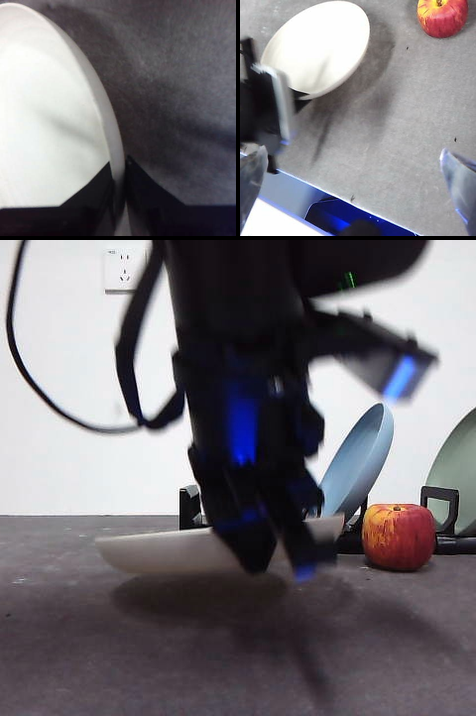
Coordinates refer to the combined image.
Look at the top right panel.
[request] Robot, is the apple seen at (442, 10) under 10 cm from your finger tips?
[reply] No
